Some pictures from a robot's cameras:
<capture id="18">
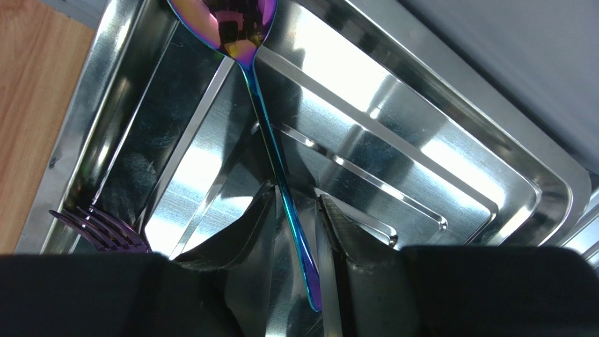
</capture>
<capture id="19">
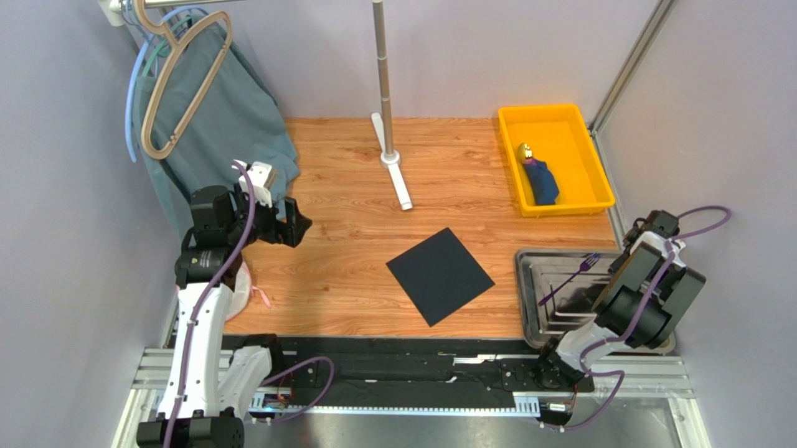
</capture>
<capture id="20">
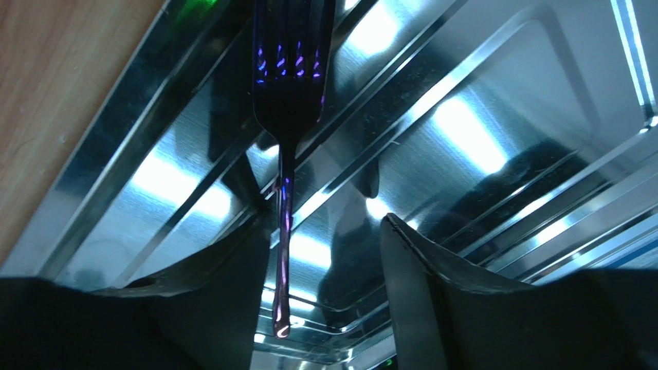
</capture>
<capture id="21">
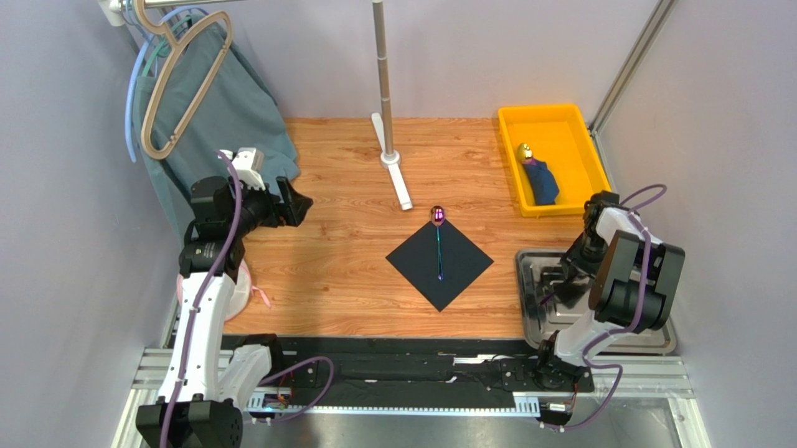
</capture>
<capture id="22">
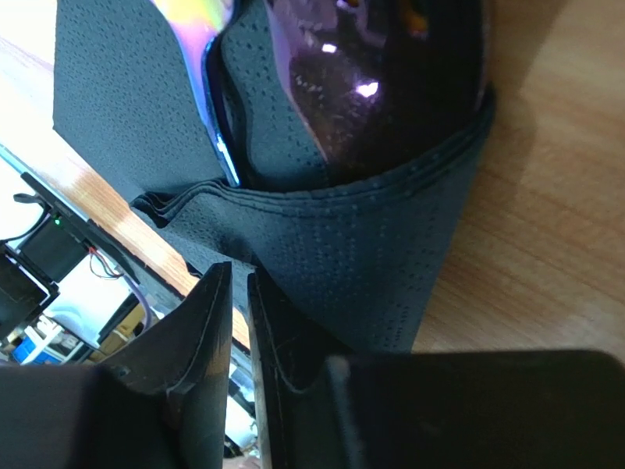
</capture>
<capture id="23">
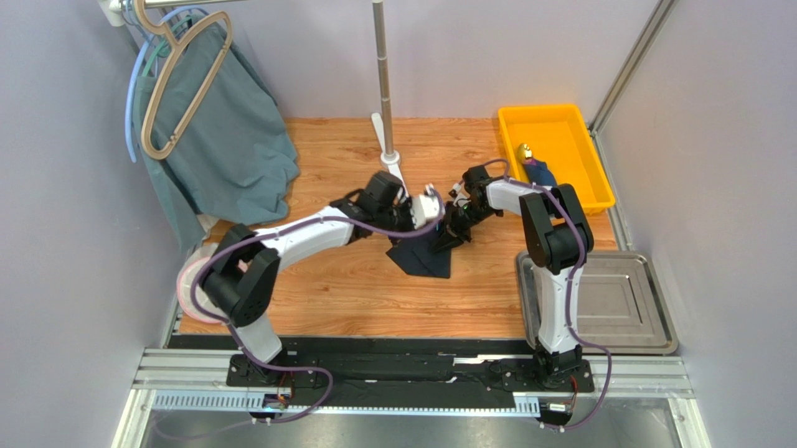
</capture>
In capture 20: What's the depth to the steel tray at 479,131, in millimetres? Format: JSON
{"result_mm": 143}
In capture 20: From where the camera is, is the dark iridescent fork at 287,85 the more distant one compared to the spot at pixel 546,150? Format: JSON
{"result": false}
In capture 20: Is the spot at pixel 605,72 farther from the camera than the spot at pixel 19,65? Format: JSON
{"result": true}
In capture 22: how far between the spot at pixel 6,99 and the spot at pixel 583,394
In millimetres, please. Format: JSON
{"result_mm": 286}
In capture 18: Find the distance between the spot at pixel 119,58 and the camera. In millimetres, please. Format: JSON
{"result_mm": 112}
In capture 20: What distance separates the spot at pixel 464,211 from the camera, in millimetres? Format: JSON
{"result_mm": 177}
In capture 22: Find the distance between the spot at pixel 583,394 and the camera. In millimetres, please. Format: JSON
{"result_mm": 35}
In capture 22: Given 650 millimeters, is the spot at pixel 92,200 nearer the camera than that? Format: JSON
{"result": true}
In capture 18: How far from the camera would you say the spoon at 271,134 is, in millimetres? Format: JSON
{"result_mm": 137}
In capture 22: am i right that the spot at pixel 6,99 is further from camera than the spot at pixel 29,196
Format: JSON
{"result": false}
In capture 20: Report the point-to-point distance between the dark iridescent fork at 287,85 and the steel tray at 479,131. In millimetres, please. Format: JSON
{"result_mm": 87}
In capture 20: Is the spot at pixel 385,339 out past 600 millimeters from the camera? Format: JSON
{"result": false}
